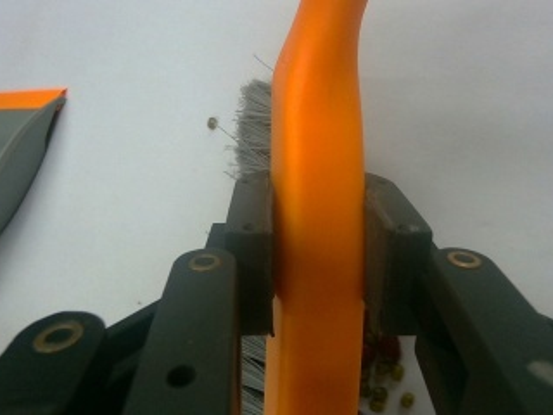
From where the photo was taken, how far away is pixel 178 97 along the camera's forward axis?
19.2 cm

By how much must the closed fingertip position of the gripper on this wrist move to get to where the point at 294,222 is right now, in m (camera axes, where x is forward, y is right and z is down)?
(-0.028, -0.007, -0.003)

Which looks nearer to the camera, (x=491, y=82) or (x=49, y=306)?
(x=491, y=82)

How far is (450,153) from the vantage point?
0.128 metres

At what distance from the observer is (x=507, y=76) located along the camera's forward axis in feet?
0.409

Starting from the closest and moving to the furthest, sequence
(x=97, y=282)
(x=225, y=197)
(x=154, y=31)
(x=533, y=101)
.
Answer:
(x=533, y=101), (x=225, y=197), (x=97, y=282), (x=154, y=31)

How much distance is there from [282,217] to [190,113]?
11.9cm

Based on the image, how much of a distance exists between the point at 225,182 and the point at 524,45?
0.403ft

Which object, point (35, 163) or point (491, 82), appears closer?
point (491, 82)

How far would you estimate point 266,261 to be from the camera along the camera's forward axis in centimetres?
7.5

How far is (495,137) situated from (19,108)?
0.895 feet

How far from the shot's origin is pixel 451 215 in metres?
0.123

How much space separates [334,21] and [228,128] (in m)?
0.102

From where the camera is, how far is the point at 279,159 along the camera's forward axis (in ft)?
0.277

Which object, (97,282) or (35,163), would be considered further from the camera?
(35,163)

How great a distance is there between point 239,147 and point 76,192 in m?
0.106

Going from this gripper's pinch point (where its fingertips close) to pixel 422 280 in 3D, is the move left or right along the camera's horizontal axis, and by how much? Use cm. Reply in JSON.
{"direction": "right", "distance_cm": 1.8}

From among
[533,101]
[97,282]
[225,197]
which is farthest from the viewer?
[97,282]

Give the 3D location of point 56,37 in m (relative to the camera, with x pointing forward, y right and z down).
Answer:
(0.256, -0.149, -0.115)

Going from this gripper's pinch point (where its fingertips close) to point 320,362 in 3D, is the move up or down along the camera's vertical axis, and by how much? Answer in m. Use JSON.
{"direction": "down", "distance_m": 0.029}

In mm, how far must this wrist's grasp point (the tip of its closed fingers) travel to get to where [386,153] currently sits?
47

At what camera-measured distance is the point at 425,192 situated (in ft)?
0.421

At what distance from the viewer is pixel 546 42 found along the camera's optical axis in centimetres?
12.1

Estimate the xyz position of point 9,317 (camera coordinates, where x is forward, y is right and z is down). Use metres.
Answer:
(0.215, -0.152, 0.062)

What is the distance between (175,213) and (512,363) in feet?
0.497

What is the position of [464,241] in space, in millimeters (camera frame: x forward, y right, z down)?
(120, 61, 11)

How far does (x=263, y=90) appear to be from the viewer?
0.167 metres
